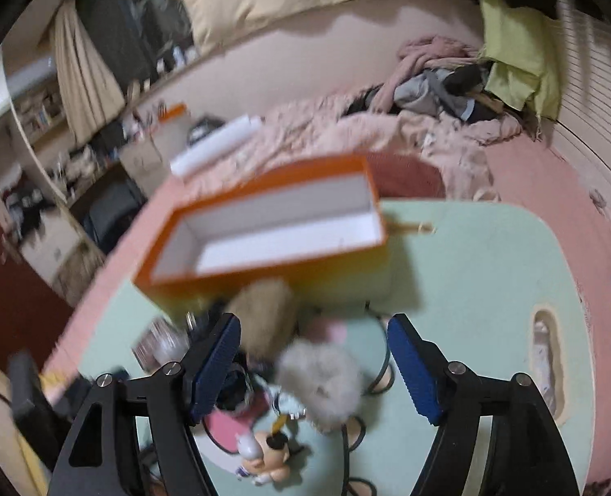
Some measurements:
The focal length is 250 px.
the surface at (167, 219) depth estimate:
272 mm
depth of the surface at (457, 207):
246 mm
the surface at (229, 282) distance from viewpoint:
182 mm
camera distance the surface at (367, 139) minus the surface at (253, 304):
353 mm
